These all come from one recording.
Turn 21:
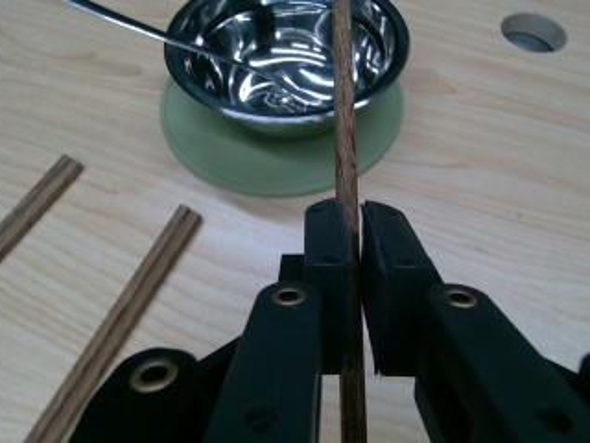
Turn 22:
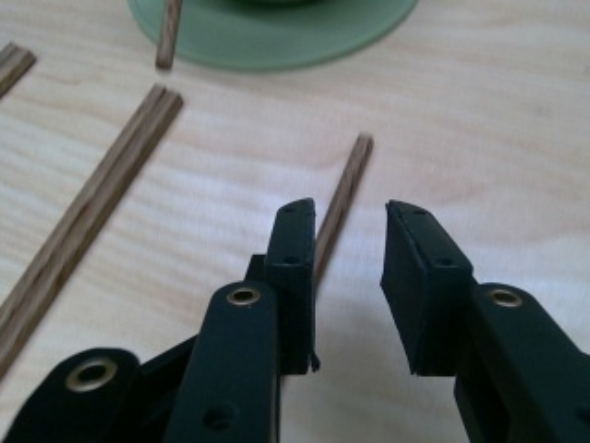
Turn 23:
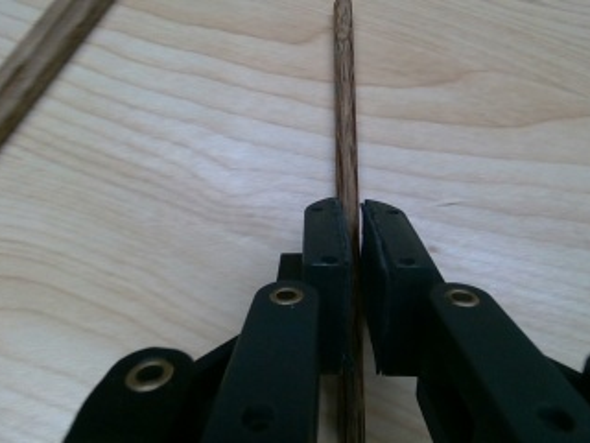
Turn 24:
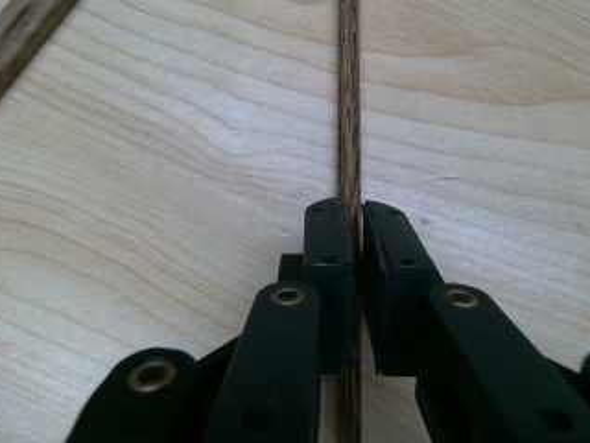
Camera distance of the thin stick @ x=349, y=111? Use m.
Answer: Somewhere near 0.126 m.
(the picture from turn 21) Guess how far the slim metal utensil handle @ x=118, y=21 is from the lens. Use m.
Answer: 0.210 m.
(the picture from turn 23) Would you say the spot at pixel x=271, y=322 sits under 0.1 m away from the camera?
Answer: Yes.
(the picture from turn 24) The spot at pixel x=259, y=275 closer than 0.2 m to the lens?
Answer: Yes.
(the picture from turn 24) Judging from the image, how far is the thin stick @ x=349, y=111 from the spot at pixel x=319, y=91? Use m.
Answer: About 0.012 m.
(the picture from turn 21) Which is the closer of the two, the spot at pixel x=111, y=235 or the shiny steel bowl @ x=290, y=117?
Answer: The shiny steel bowl @ x=290, y=117 is the nearer one.
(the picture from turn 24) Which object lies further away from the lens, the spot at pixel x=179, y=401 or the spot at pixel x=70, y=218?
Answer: The spot at pixel x=70, y=218, it's more distant.
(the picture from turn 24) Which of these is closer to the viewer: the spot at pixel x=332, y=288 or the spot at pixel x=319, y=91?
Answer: The spot at pixel x=332, y=288 is in front.
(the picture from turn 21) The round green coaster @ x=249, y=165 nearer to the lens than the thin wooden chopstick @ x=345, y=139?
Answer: No.
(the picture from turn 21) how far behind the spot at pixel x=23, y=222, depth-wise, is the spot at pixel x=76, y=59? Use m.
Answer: About 0.074 m.
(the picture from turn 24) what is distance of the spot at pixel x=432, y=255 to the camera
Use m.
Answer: About 0.112 m.
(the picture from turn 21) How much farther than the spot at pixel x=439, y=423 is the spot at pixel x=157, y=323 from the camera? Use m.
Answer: Close to 0.135 m.
